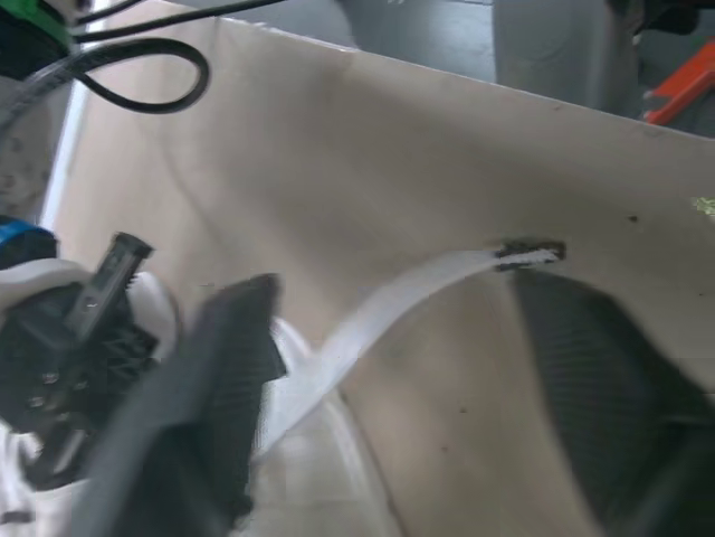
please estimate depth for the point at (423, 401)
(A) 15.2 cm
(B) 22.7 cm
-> A
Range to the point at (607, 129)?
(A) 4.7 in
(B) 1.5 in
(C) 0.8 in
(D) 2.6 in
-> A
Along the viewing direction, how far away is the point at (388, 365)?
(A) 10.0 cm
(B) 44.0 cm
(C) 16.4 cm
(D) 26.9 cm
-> C
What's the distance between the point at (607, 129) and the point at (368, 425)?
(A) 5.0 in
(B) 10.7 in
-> A
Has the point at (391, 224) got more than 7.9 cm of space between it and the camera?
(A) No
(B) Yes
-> B
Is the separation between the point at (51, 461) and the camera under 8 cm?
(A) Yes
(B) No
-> B
